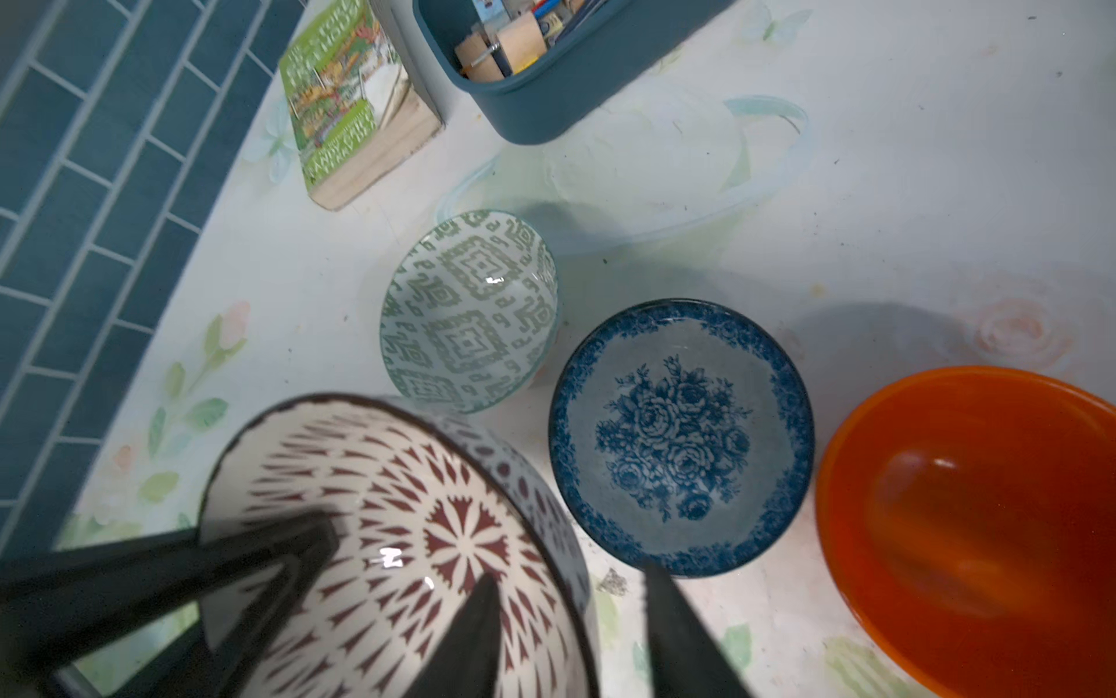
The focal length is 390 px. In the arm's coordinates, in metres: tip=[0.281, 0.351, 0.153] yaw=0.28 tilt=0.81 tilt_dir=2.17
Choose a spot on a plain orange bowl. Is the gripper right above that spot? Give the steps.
Plain orange bowl: pixel (966, 476)
Spot straight below the gripper: (627, 542)
Offset right in the image ≈ 0.146 m
Offset up in the image ≈ 0.027 m
Image right, in the arm's axes = (cos(yaw), sin(yaw)) = (cos(0.28), sin(0.28)) = (0.961, 0.276)
Image up, in the arm's axes = (-sin(yaw), cos(yaw)) = (-0.276, 0.961)
Move = offset right × image right + offset up × image up = 0.146 × (0.961, 0.276) + 0.027 × (-0.276, 0.961) = (0.133, 0.066) m
Target = tip + move = (0.281, 0.351) + (0.133, 0.066) = (0.414, 0.417) m
Length of the move = √(0.133² + 0.066²) = 0.148 m
Lined up (within 0.02 m)? 0.148 ≥ 0.02, so no
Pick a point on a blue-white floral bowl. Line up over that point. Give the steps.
Blue-white floral bowl: pixel (680, 408)
Spot straight below the gripper: (627, 542)
Offset right in the image ≈ 0.026 m
Offset up in the image ≈ 0.062 m
Image right, in the arm's axes = (cos(yaw), sin(yaw)) = (cos(0.28), sin(0.28)) = (0.961, 0.276)
Image up, in the arm's axes = (-sin(yaw), cos(yaw)) = (-0.276, 0.961)
Move = offset right × image right + offset up × image up = 0.026 × (0.961, 0.276) + 0.062 × (-0.276, 0.961) = (0.008, 0.067) m
Target = tip + move = (0.281, 0.351) + (0.008, 0.067) = (0.289, 0.418) m
Length of the move = √(0.008² + 0.067²) = 0.067 m
Lined up before the move (within 0.02 m)? 0.067 ≥ 0.02, so no
